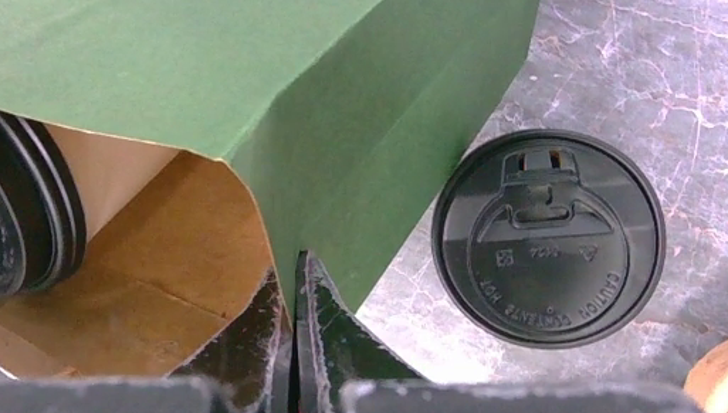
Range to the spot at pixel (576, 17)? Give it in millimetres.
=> 353 mm
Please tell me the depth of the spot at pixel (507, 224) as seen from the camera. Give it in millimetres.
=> 250 mm
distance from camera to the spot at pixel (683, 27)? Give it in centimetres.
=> 34.1 cm
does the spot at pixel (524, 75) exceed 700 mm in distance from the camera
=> nope
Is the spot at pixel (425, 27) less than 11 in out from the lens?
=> yep
